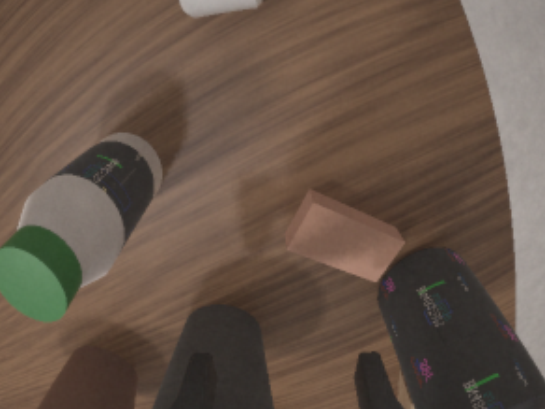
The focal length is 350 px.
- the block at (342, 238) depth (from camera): 176 mm
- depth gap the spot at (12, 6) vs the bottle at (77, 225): 27 mm
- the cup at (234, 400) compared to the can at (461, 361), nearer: the can
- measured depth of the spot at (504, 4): 813 mm
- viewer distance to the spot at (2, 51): 138 mm
